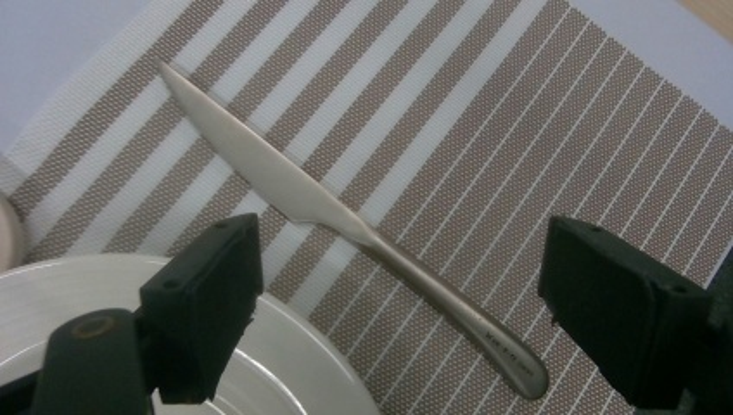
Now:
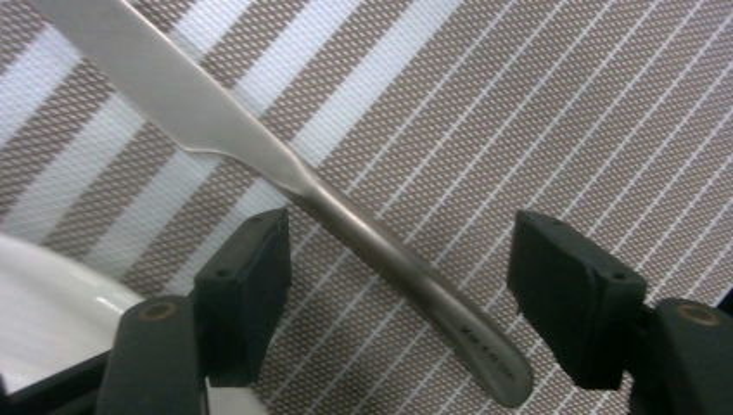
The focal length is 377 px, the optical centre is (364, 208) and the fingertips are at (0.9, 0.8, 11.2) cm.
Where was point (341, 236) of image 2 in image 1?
[394, 273]
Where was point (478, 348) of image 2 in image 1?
[500, 349]
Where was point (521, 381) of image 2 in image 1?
[537, 376]
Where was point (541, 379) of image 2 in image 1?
[556, 379]
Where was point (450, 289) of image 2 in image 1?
[474, 307]
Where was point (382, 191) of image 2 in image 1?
[420, 240]
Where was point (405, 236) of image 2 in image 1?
[438, 270]
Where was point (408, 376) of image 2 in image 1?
[451, 377]
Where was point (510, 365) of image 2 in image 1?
[527, 363]
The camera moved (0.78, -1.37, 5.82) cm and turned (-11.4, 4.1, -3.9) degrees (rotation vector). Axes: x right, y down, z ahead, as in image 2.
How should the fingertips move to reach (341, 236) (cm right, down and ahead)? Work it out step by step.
Match in image 1: (394, 273)
Lens distortion: small
Corrected for the turn = (394, 273) rotated by (11.4, -4.1, 3.9) degrees = (365, 198)
Parallax in y = 198 − 236 = -38 px
Pixels from centre = 198 − 208 = -10 px
Depth = (focal length × move down − pixels from centre × move ahead) ÷ parallax = (377 × (-1.37) − (-10) × 5.82) ÷ (-38) = (-516.49 − (-58.2)) ÷ (-38) = -458.29 ÷ (-38) = 12.1 cm
Right of the camera = (x − centre x) × depth ÷ focal length = (341 − 364) × 12.1 ÷ 377 = -0.7 cm
Down from the camera = (y − centre y) × depth ÷ focal length = (236 − 208) × 12.1 ÷ 377 = 0.9 cm
From the fingertips = (right, down, depth) − fingertips = (-0.7, 0.9, 12.1) − (0.9, 0.8, 11.2) = (-1.6, 0.1, 0.9) cm
Would the fingertips close on that exact spot? maybe
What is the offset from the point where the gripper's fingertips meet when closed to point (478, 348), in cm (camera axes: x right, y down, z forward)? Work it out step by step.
Match in image 1: (500, 349)
Lens distortion: small
Corrected for the turn = (500, 349) rotated by (11.4, -4.1, 3.9) degrees = (457, 274)
Parallax in y = 274 − 348 = -74 px
Pixels from centre = 274 − 208 = 66 px
Depth = (focal length × move down − pixels from centre × move ahead) ÷ parallax = (377 × (-1.37) − 66 × 5.82) ÷ (-74) = (-516.49 − 384.12) ÷ (-74) = -900.61 ÷ (-74) = 12.2 cm
Right of the camera = (x − centre x) × depth ÷ focal length = (478 − 364) × 12.2 ÷ 377 = 3.7 cm
Down from the camera = (y − centre y) × depth ÷ focal length = (348 − 208) × 12.2 ÷ 377 = 4.5 cm
From the fingertips = (right, down, depth) − fingertips = (3.7, 4.5, 12.2) − (0.9, 0.8, 11.2) = (2.8, 3.7, 1.0) cm
Would the fingertips close on that exact spot? no
